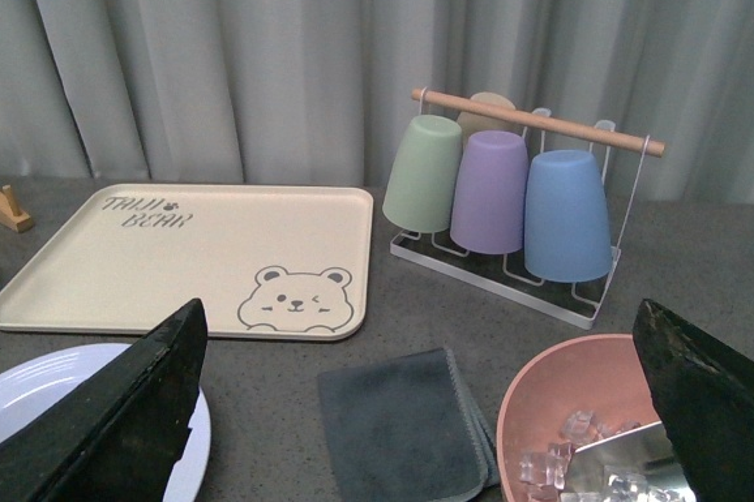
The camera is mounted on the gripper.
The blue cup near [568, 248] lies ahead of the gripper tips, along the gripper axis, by 29.6 cm.
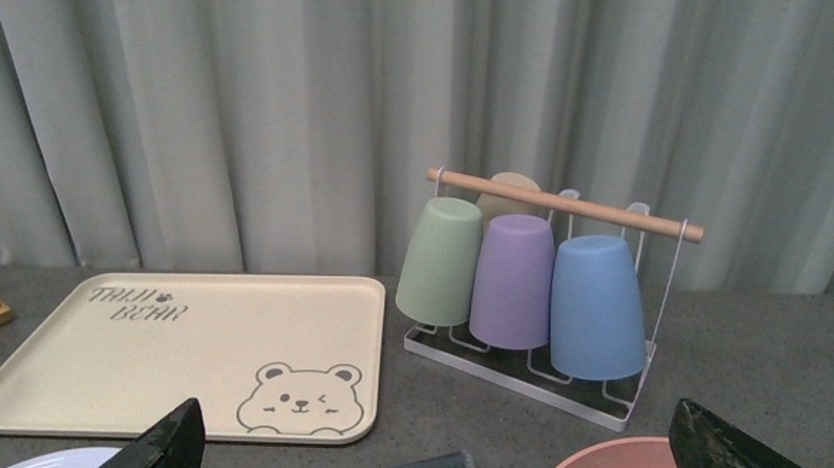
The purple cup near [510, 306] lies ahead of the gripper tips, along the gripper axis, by 34.2 cm.
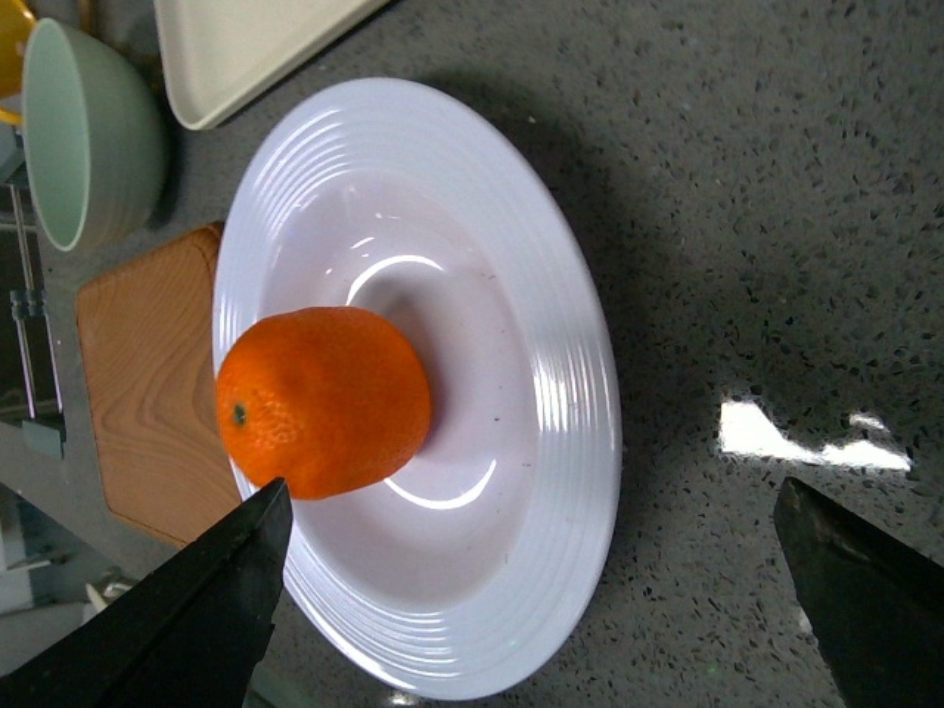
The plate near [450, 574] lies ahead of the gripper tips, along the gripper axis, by 7.0 cm.
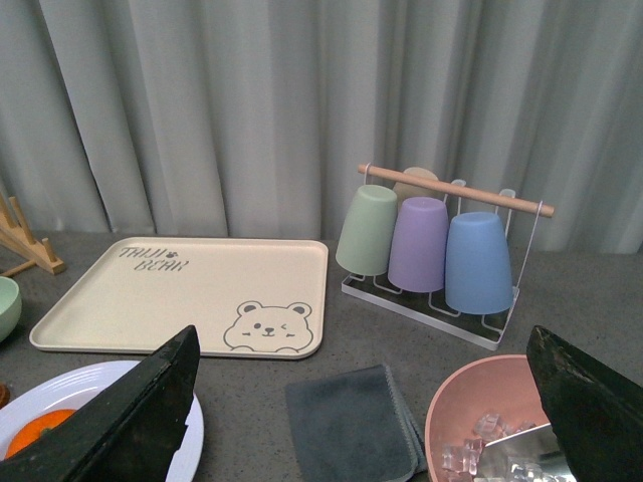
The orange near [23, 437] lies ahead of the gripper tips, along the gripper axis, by 16.0 cm.
